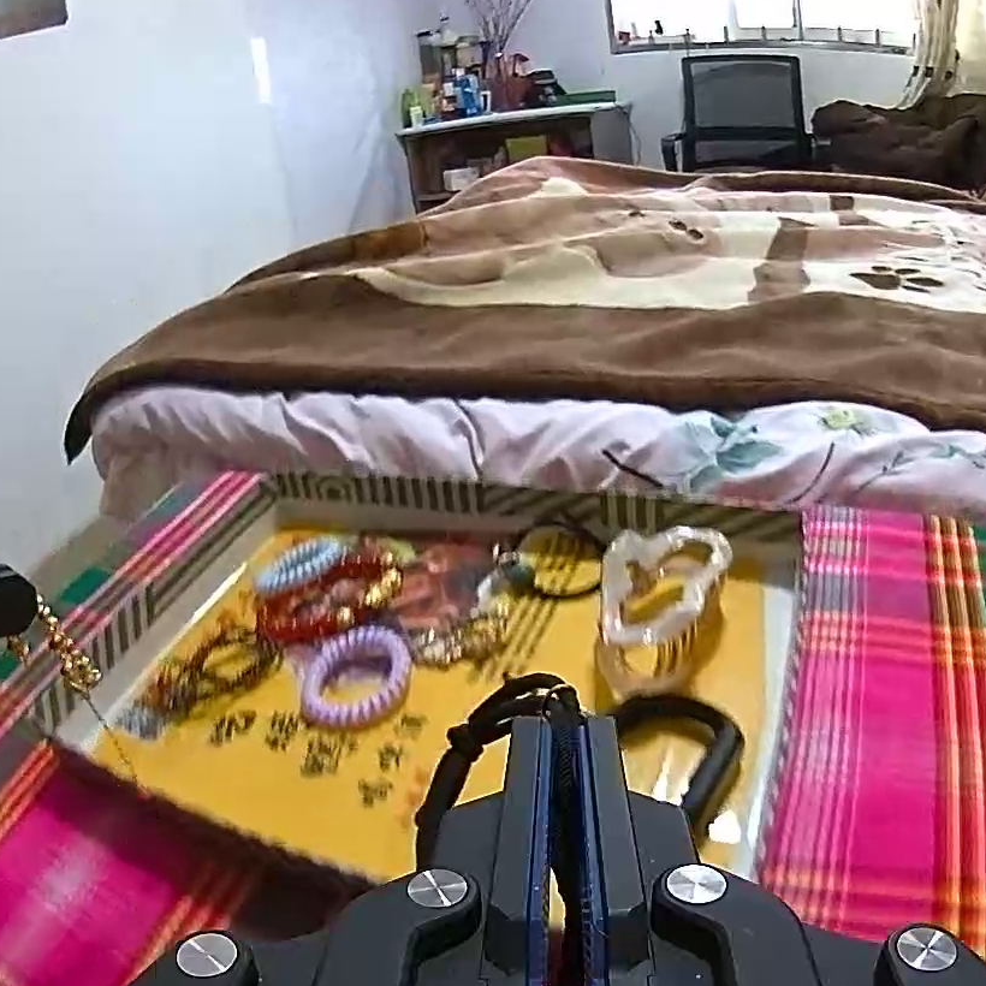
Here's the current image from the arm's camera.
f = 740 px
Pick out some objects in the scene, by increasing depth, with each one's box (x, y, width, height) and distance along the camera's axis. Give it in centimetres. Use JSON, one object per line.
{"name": "yellow shallow box", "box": [55, 476, 746, 404], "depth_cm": 29.4}
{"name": "purple coil hair tie", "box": [301, 625, 111, 105], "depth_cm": 33.1}
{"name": "red bead bracelet", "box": [256, 548, 146, 100], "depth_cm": 37.3}
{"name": "black office chair", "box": [663, 53, 150, 119], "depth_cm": 219.1}

